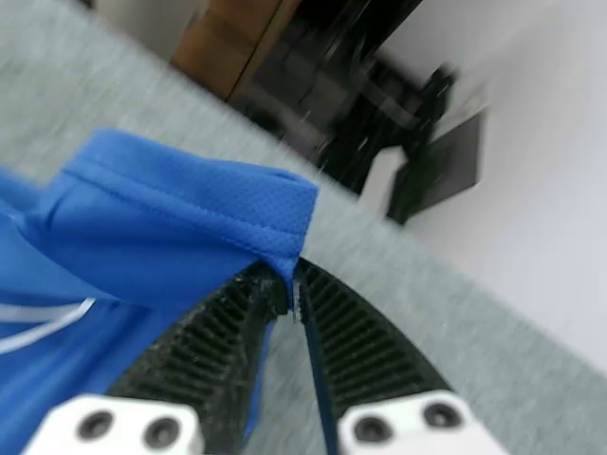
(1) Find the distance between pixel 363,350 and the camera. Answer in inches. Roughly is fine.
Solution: Roughly 4 in.
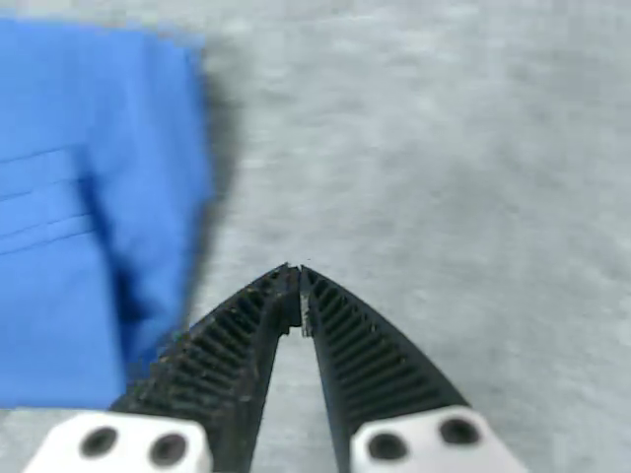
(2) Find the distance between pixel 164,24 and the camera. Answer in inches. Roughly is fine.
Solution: Roughly 7 in.
